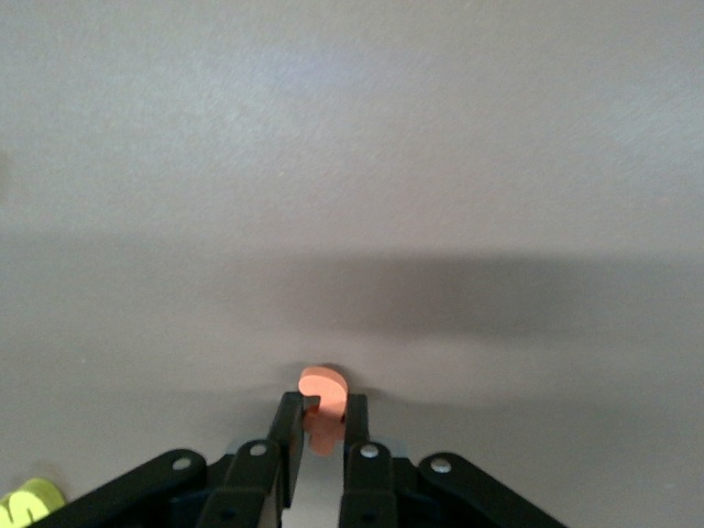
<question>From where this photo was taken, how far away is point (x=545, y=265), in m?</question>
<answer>about 0.156 m</answer>
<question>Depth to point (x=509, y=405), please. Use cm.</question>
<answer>about 16.5 cm</answer>
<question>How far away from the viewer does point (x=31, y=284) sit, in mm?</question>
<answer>about 166 mm</answer>
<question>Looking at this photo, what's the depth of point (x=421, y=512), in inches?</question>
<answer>about 4.2 in</answer>
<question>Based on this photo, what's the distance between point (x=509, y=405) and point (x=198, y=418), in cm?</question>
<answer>about 12.4 cm</answer>
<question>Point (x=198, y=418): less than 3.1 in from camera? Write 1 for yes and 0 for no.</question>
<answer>0</answer>
